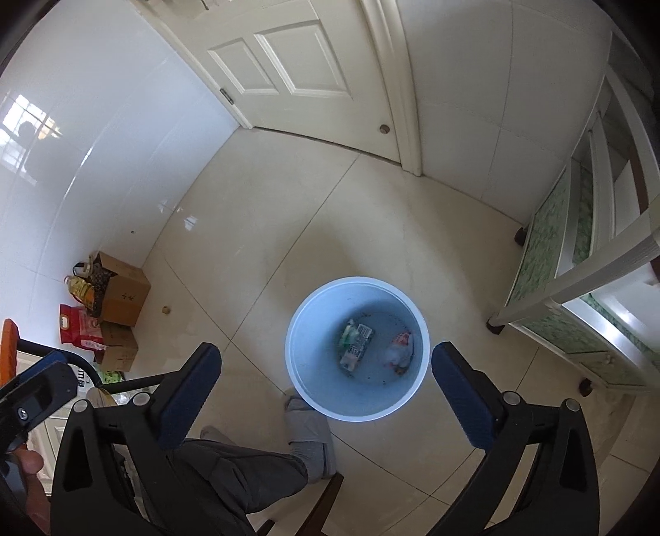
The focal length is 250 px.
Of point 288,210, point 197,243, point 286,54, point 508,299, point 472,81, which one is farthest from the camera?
point 197,243

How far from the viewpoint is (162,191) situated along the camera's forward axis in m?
1.060

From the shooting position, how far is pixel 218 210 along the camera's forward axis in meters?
1.031

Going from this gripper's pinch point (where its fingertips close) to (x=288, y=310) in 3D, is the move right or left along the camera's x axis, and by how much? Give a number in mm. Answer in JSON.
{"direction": "left", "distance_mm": 105}

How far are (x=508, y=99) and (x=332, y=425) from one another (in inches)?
34.73

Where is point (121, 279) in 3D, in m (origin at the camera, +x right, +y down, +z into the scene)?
(-0.916, 0.037, 0.888)

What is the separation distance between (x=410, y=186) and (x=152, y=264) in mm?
1251

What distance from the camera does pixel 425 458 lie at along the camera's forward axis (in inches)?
19.42

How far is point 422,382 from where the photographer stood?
56.9 cm

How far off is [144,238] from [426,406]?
4.646ft

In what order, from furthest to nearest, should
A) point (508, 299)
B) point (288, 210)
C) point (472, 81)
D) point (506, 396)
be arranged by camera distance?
1. point (288, 210)
2. point (508, 299)
3. point (472, 81)
4. point (506, 396)

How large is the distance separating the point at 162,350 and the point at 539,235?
135.1 cm

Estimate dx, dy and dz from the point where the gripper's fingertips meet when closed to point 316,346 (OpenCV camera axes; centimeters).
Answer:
(-1.5, 12.8, 41.6)

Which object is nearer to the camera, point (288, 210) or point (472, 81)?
point (472, 81)

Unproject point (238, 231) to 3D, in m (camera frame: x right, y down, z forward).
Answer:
(-0.326, -0.154, 0.942)

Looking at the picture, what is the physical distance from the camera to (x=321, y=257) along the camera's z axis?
2.556 ft

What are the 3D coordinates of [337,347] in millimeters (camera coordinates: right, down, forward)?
(37, 189, 612)

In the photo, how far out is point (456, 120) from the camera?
0.453 m

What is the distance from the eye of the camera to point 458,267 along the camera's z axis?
628mm

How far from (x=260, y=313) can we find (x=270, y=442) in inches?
16.58

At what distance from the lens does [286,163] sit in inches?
38.46

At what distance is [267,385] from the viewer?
708 mm

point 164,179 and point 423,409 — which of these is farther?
point 164,179

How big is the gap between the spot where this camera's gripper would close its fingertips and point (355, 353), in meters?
0.494

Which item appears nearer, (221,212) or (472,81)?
(472,81)

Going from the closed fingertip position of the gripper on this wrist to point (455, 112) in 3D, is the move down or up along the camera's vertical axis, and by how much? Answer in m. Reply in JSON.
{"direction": "up", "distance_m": 0.395}

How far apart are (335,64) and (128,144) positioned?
94.9 cm
